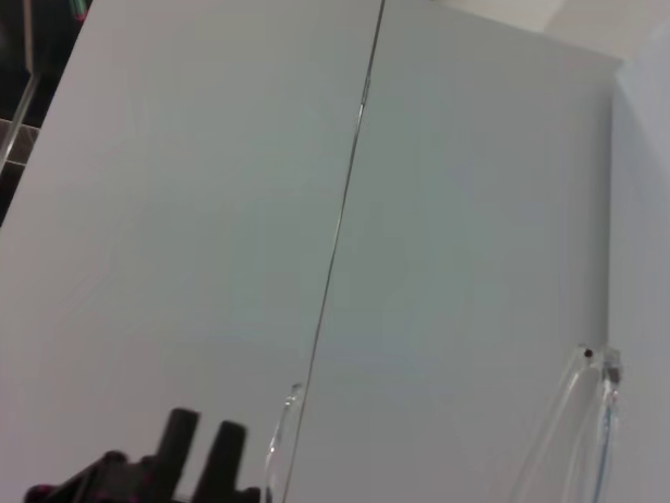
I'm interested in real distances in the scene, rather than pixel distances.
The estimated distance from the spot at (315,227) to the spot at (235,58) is 27.5cm.
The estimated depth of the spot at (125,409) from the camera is 76.2cm.
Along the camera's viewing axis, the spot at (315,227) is 88.1cm out.
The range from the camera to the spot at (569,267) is 92.1cm.
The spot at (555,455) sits 82.5cm from the camera.
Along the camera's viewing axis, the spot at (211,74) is 92.9cm out.
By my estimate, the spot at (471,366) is 85.2cm from the camera.
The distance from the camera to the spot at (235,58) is 94.5cm.
